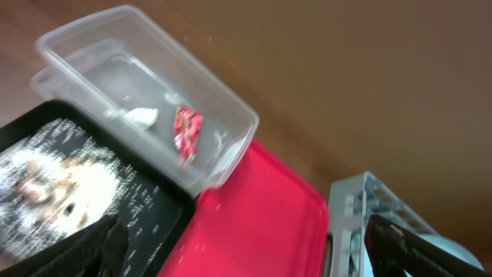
the black tray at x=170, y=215 depth along approach from the fingertips = 9.5 inches.
the red wrapper sideways correction = Left 4.6 inches.
fingertips to the red wrapper along approach axis = 15.7 inches.
the black tray offset from gripper (L/R) = Left 4.9 inches.
